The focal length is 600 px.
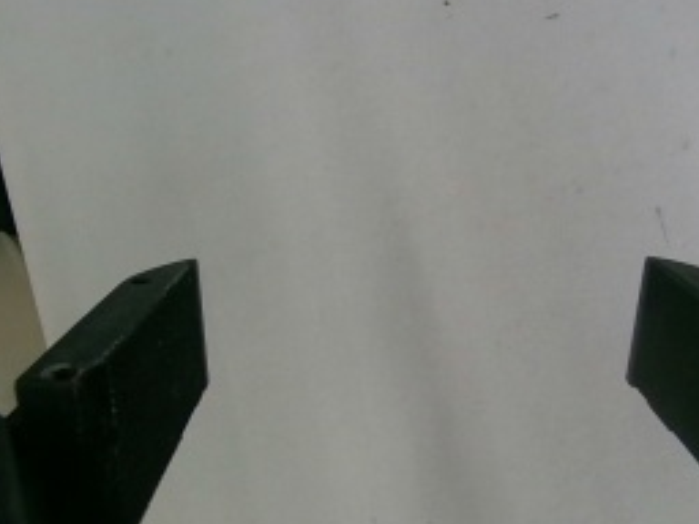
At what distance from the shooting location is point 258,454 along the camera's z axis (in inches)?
8.55

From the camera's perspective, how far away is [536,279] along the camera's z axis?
216mm

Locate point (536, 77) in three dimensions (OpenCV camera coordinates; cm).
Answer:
(7.1, -6.9, 22.1)

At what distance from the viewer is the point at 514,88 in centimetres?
22.2

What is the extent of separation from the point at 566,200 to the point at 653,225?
1.31 inches

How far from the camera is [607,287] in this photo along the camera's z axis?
21.5 centimetres

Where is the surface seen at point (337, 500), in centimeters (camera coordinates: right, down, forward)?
(-0.4, 8.6, 21.4)

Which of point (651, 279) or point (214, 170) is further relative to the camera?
point (214, 170)

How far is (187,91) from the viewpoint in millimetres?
229

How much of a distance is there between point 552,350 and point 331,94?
0.13 metres

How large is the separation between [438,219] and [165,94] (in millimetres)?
115

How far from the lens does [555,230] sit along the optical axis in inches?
8.55

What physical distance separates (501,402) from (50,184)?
0.19 m

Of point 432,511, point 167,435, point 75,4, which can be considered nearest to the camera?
point 167,435

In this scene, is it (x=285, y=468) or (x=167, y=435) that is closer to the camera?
(x=167, y=435)

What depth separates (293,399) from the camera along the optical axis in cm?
21.8

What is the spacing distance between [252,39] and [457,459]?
175 millimetres

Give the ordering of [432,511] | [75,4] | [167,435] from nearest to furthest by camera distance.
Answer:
[167,435]
[432,511]
[75,4]

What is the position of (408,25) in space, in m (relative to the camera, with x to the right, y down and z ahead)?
(0.023, -0.090, 0.226)

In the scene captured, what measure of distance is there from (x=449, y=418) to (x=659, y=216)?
10.7 cm

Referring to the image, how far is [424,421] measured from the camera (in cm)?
21.5

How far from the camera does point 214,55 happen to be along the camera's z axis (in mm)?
229

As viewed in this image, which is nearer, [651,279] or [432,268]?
[651,279]
